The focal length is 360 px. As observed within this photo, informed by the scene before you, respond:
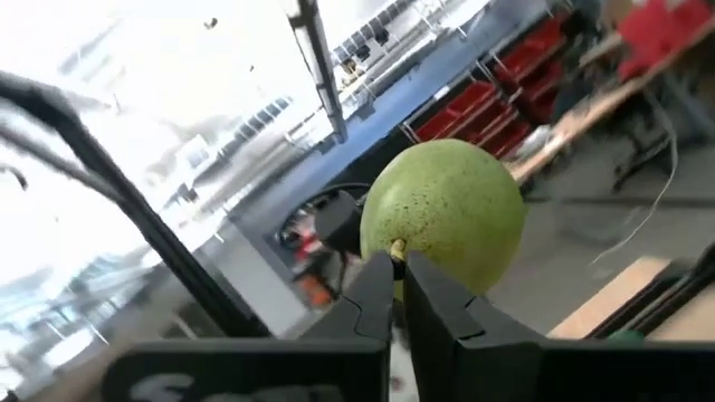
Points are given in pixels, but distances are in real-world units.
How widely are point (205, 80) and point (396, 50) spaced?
2.60m

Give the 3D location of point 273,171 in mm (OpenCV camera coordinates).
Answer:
(-1113, -415, 4702)

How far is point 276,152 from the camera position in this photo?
470.5cm

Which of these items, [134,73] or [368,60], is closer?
[134,73]

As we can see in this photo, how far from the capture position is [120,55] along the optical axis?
2.41 metres

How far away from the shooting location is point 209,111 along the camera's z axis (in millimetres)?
3623

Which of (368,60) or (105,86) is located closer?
(105,86)

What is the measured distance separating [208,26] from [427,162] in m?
3.10

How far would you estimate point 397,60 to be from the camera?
15.606ft

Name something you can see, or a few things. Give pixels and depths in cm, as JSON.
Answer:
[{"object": "green pear", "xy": [444, 216], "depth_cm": 13.1}]

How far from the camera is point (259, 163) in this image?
4692mm

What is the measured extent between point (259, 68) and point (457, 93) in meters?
2.51

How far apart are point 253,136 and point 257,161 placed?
44.2 cm

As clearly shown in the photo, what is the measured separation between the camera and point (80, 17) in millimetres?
2025

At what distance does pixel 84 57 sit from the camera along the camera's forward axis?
2.26m

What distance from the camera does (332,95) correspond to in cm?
354.0

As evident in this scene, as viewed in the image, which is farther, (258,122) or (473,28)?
(473,28)

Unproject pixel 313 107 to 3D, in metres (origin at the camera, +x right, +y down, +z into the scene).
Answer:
(-0.577, -1.214, 4.592)
